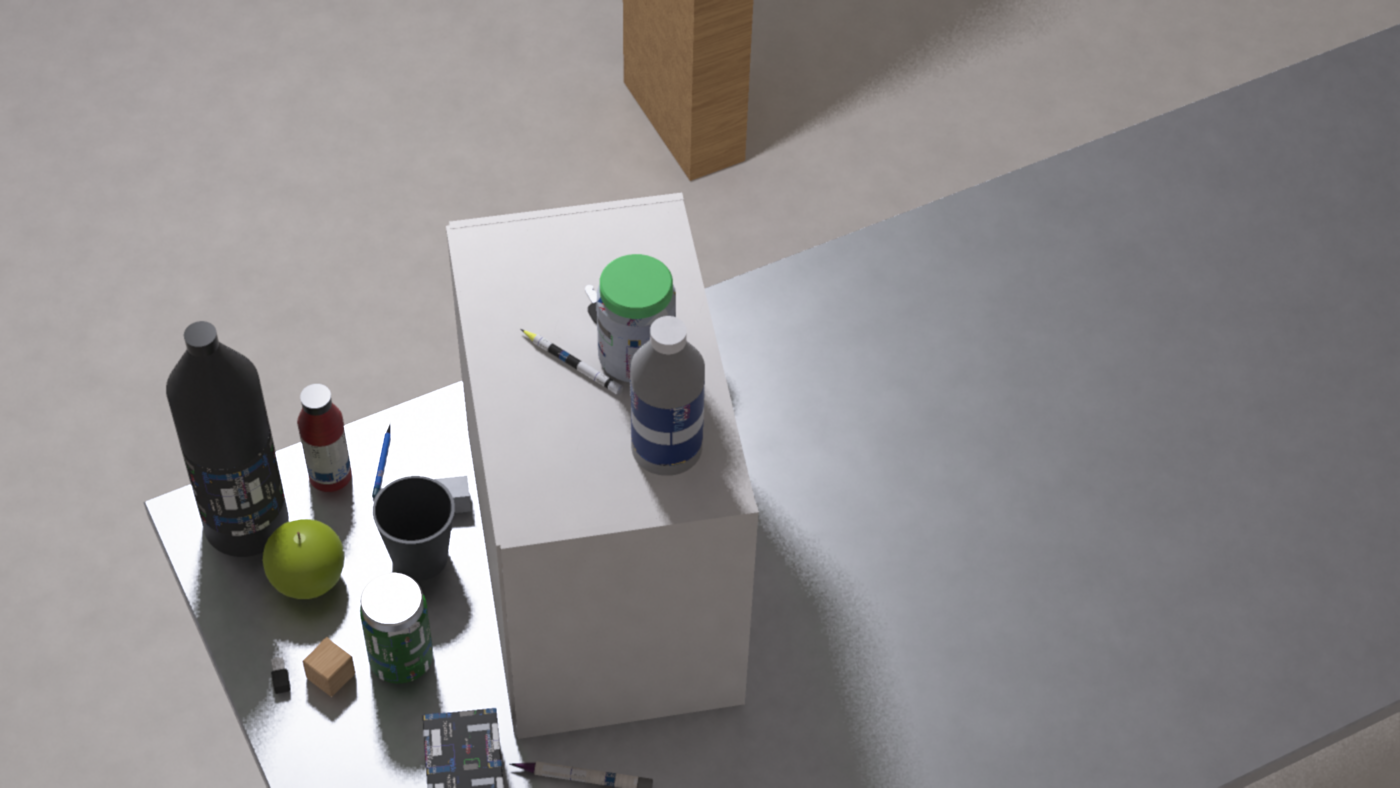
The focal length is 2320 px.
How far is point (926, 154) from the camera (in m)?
3.913
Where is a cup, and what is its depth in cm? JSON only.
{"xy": [415, 524], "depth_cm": 236.8}
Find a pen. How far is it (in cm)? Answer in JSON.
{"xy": [381, 462], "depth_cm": 242.7}
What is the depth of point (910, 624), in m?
2.330
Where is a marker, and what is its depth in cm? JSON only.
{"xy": [585, 775], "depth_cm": 220.9}
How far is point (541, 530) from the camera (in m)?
1.987
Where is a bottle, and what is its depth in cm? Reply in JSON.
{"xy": [667, 400], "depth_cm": 193.6}
